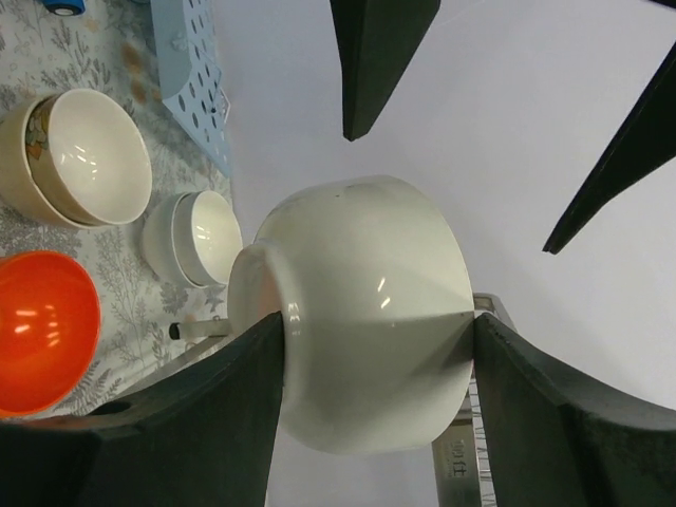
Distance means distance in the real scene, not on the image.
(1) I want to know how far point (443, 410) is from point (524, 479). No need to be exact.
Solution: 6 cm
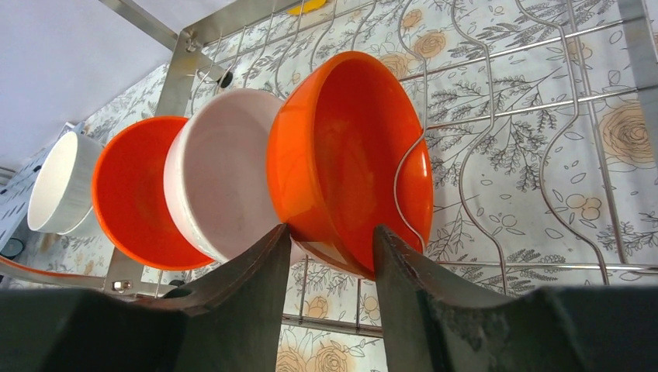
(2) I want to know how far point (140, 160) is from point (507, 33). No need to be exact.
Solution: 28 cm
